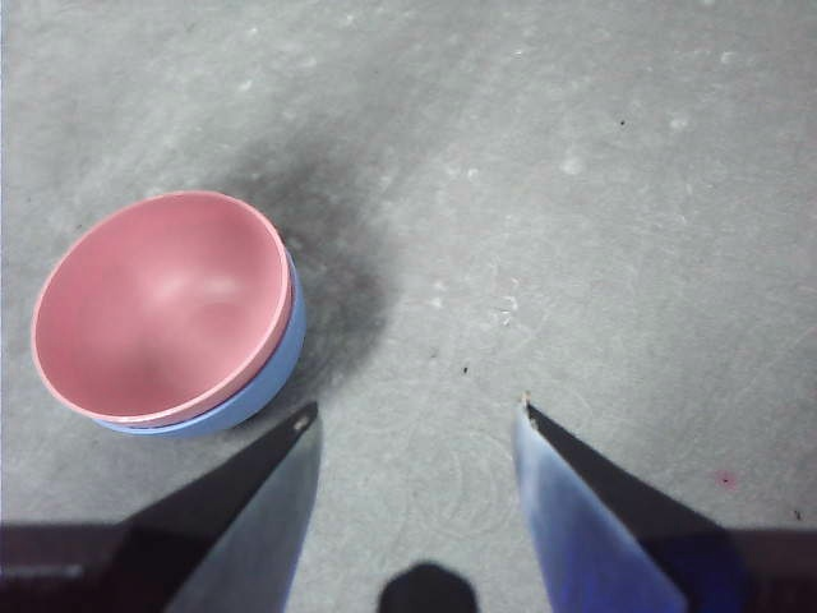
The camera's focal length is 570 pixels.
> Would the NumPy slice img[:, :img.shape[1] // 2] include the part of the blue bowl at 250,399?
Yes.
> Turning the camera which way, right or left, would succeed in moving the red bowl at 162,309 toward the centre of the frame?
Left.
